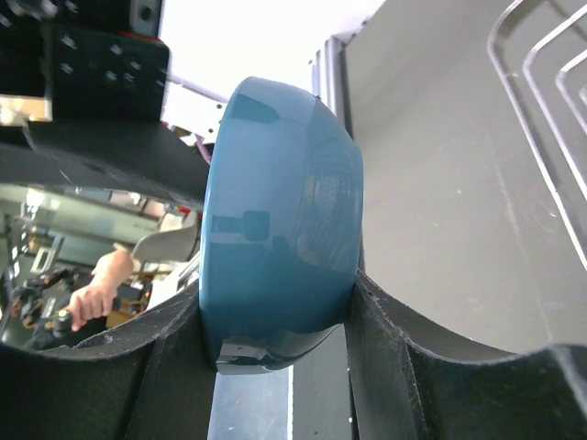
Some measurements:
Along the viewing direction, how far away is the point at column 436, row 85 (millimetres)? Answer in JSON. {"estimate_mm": 428}
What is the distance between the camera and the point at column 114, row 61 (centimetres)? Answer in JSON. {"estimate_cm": 15.3}
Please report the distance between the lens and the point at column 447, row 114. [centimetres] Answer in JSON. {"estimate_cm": 40.1}
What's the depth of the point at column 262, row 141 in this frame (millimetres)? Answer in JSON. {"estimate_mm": 98}
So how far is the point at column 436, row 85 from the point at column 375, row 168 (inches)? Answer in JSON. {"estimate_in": 4.9}
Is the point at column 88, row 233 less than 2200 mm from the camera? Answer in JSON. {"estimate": false}
